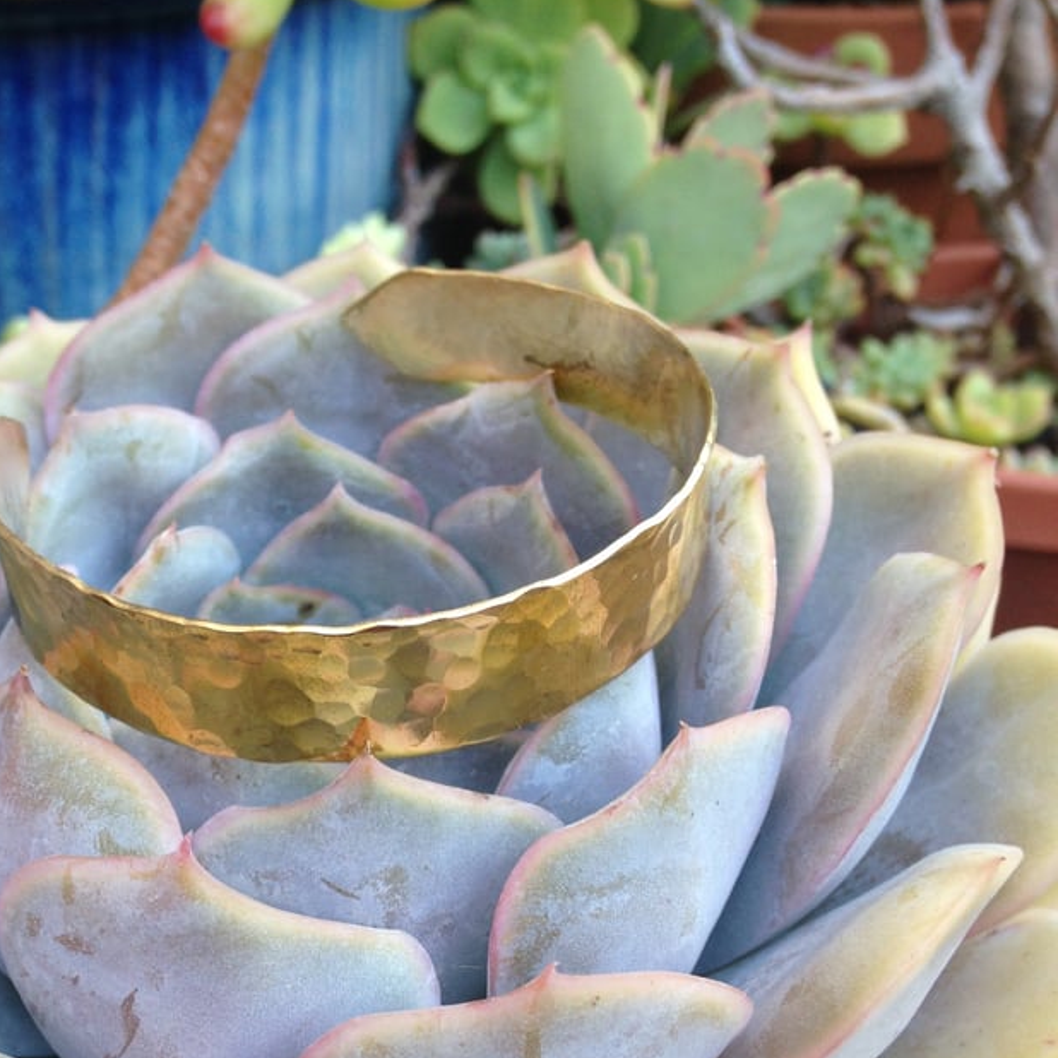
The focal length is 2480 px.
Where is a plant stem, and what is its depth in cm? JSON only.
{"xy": [199, 168], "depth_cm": 28.2}
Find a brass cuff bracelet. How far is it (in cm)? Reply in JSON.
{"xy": [416, 651], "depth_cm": 21.0}
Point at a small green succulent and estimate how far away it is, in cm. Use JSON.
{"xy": [509, 65], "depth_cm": 37.6}
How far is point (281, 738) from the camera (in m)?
0.214
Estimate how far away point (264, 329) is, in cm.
23.8
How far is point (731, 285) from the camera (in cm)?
32.6
